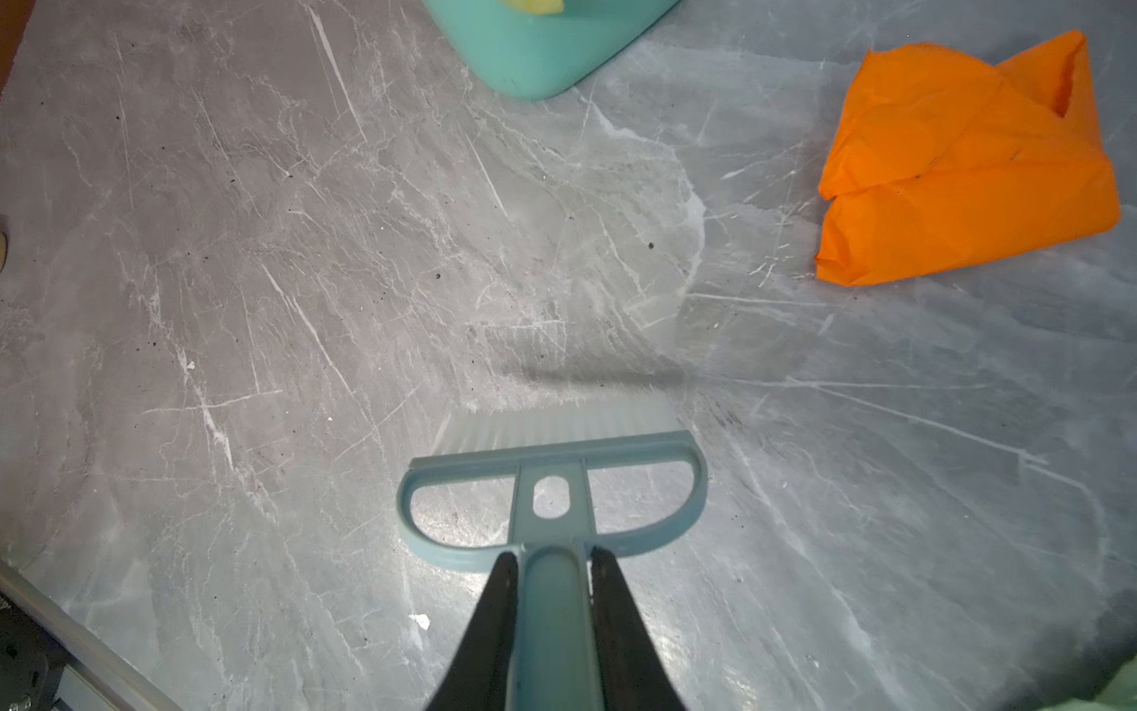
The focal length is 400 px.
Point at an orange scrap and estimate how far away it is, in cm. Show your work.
Position in the image: (966, 167)
Endpoints: (929, 43), (973, 264)
Span in pixels = sqrt((973 - 929)**2 + (264 - 43)**2) = 225 px
Physical span ~ 9.1 cm
Distance from the camera = focal length * physical span / span in pixels = 400 * 9.1 / 225 = 16.2 cm
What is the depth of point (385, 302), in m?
0.261
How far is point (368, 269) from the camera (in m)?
0.268
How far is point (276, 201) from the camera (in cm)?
29.9
